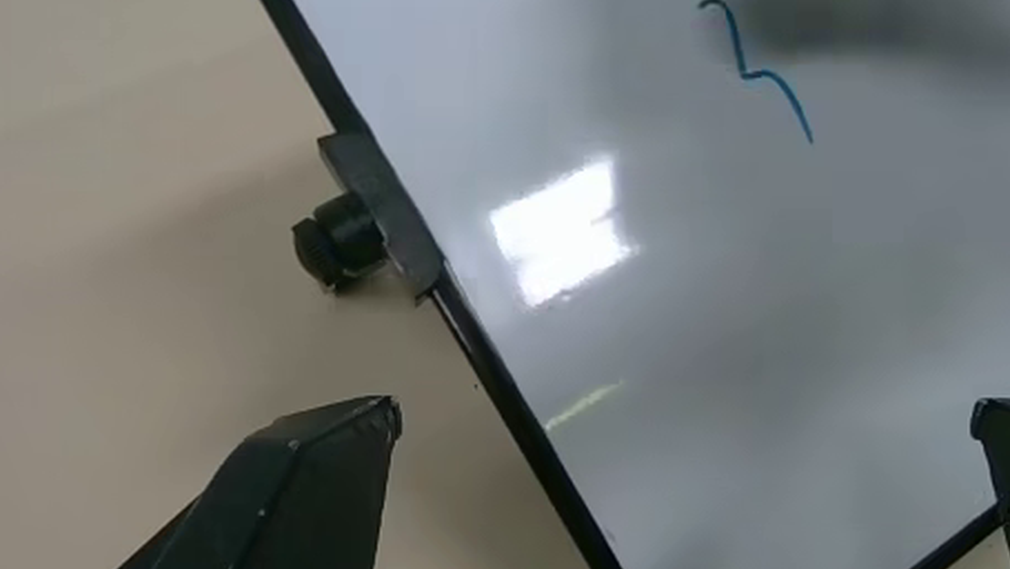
The span of the small black knob @ column 340, row 247 from edge to edge is 0.6 inches.
The picture puts the small black knob @ column 340, row 247 at a depth of 6.0 inches.
